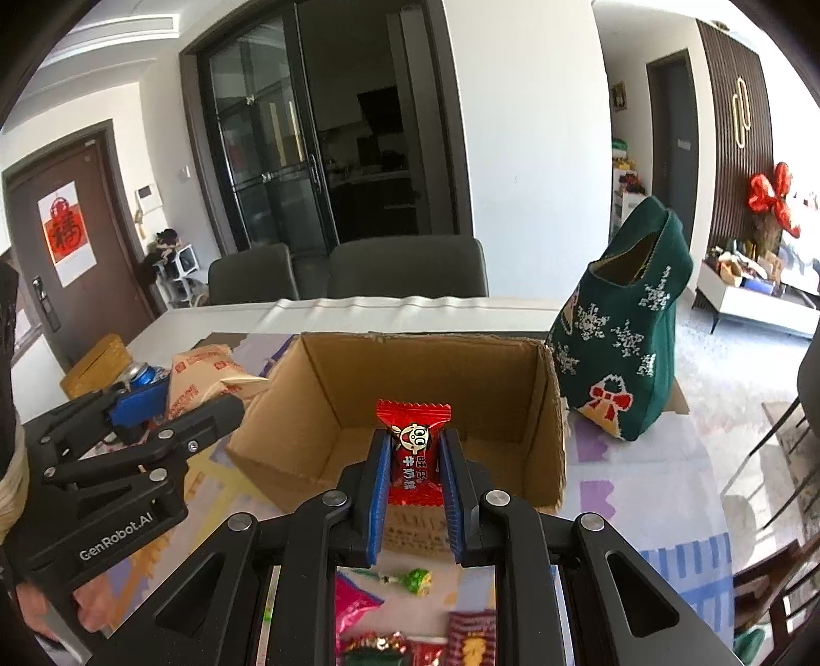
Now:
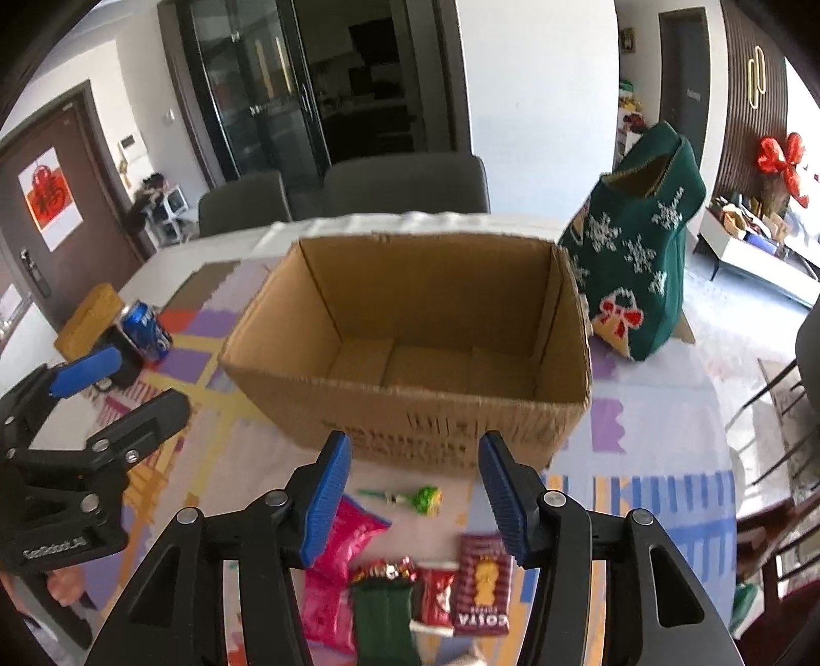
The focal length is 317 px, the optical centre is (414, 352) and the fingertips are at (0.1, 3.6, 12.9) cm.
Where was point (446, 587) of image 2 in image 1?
[433, 659]
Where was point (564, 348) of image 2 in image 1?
[546, 447]
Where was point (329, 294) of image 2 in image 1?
[329, 385]
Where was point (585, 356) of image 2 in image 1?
[561, 459]
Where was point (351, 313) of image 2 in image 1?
[349, 403]
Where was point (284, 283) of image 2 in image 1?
[287, 376]
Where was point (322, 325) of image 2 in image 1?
[322, 414]
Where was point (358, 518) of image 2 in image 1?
[352, 595]
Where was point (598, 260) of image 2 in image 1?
[587, 348]
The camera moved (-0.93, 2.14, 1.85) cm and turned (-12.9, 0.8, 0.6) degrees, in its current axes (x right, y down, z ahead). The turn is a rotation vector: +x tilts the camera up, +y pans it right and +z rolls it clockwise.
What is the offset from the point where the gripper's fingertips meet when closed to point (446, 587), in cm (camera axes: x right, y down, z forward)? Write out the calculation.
In image 1: (433, 659)
Lens distortion: too large to triangulate
Depth by eye ≈ 19.3 cm
Right of the camera ≈ 2.4 cm
Down from the camera ≈ 18.0 cm
From the fingertips = (right, down, depth) − fingertips = (2.4, 18.0, 19.3) − (0.1, 3.6, 12.9) = (2.3, 14.4, 6.4) cm
Between the fingers? no
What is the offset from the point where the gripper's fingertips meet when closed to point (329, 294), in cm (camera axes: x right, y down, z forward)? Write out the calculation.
In image 1: (329, 385)
Lens distortion: too large to triangulate
Depth by eye ≈ 31.9 cm
Right of the camera ≈ -8.9 cm
Down from the camera ≈ -6.1 cm
From the fingertips = (right, down, depth) − fingertips = (-8.9, -6.1, 31.9) − (0.1, 3.6, 12.9) = (-9.0, -9.7, 19.0) cm
Between the fingers? no
